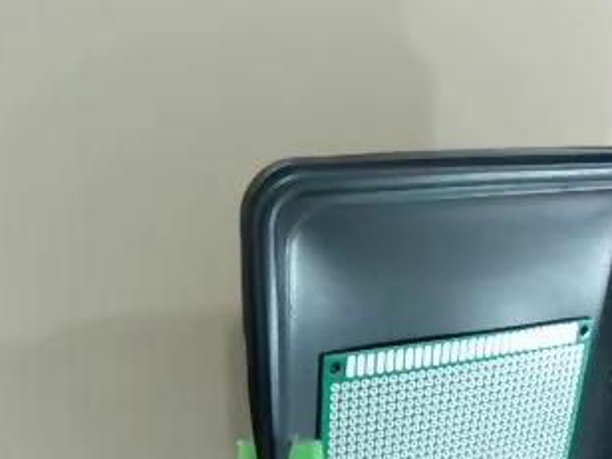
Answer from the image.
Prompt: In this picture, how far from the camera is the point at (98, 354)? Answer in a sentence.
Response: Looking through the camera, the point at (98, 354) is about 18.9 cm away.

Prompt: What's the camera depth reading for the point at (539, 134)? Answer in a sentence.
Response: Measured from the camera, the point at (539, 134) is 23.3 cm away.

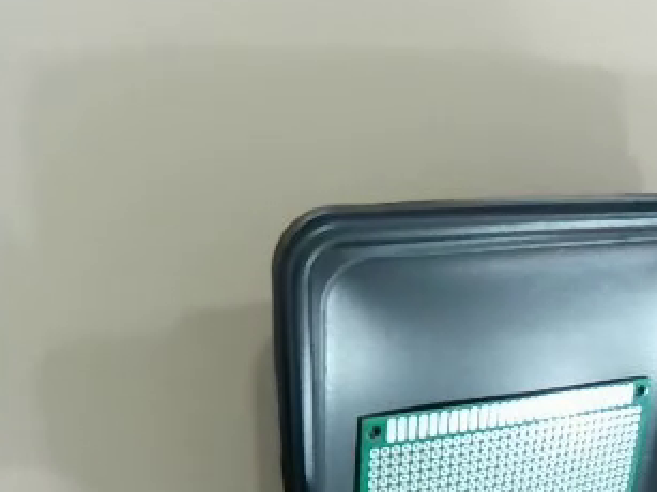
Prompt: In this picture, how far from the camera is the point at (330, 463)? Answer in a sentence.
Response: Looking through the camera, the point at (330, 463) is about 15.4 cm away.

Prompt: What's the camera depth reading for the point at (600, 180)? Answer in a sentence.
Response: Measured from the camera, the point at (600, 180) is 18.4 cm away.

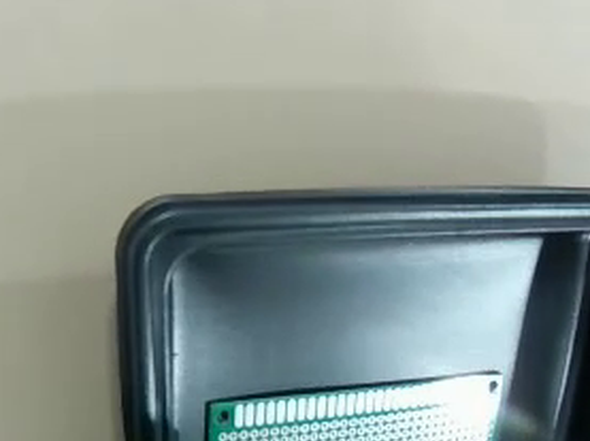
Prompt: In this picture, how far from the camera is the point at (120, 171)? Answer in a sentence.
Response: Looking through the camera, the point at (120, 171) is about 13.9 cm away.

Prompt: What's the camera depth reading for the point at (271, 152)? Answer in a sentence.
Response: Measured from the camera, the point at (271, 152) is 15.2 cm away.

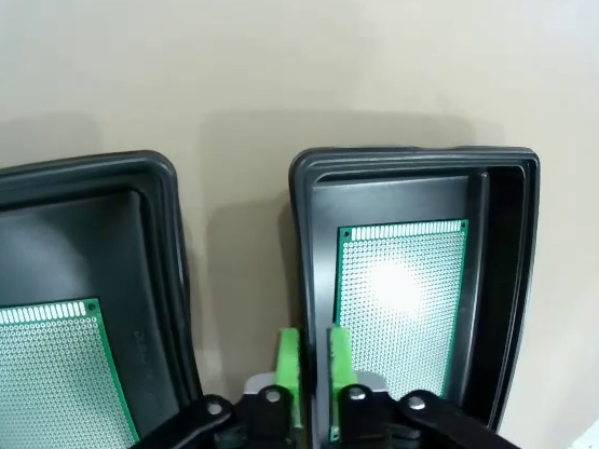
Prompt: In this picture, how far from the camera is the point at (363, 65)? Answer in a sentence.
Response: Looking through the camera, the point at (363, 65) is about 16.0 cm away.

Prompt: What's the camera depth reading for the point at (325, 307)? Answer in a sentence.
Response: Measured from the camera, the point at (325, 307) is 16.7 cm away.

